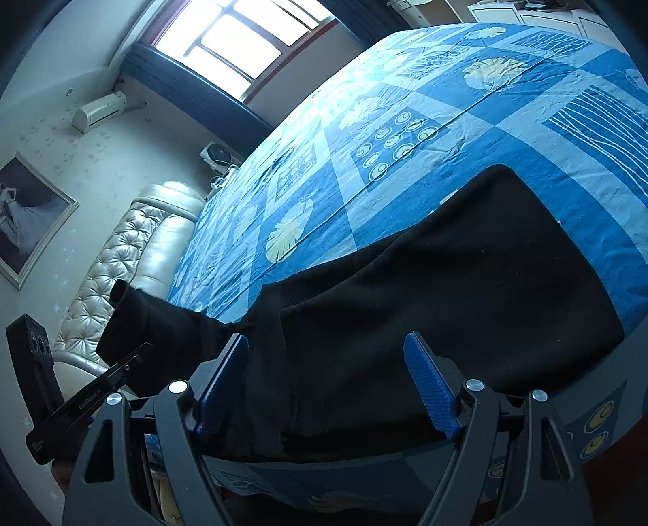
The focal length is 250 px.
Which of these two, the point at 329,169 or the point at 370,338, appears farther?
the point at 329,169

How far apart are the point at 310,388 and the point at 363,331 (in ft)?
0.23

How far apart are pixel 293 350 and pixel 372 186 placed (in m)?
0.23

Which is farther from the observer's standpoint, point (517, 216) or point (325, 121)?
point (325, 121)

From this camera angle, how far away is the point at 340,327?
0.21m

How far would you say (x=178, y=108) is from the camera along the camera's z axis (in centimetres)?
214.0

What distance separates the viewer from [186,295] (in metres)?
0.88

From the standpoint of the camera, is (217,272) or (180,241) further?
(180,241)

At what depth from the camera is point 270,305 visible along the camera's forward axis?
314mm

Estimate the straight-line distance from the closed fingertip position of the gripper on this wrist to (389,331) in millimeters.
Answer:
63

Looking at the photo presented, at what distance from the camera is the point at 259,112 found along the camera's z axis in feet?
8.22

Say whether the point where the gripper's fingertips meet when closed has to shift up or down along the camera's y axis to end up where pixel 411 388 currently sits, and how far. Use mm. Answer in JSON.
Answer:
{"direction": "down", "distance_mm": 39}

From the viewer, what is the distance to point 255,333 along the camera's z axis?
0.31m

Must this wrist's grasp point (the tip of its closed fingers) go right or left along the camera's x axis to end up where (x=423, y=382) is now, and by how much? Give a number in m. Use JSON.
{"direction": "right", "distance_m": 0.037}

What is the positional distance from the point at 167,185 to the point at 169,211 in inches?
13.11

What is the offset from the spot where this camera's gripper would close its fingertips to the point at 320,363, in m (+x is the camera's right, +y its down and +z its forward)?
(-0.007, 0.042, 0.076)

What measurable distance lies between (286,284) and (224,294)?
0.29 m

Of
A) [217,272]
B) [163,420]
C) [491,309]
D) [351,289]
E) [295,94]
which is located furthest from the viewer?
[295,94]

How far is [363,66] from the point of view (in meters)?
0.80

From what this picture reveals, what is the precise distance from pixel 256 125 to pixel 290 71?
31.04 inches

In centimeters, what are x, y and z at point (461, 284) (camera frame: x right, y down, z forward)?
(8.9, 0.8, 14.9)

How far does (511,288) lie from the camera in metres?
0.12

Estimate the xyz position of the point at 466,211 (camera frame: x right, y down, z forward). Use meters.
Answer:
(0.103, -0.045, 0.161)

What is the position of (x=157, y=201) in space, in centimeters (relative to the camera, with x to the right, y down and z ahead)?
(-124.0, -51.6, 145.8)

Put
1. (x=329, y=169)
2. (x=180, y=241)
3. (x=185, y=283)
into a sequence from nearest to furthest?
1. (x=329, y=169)
2. (x=185, y=283)
3. (x=180, y=241)

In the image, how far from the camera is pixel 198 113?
88.53 inches

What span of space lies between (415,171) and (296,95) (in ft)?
9.61
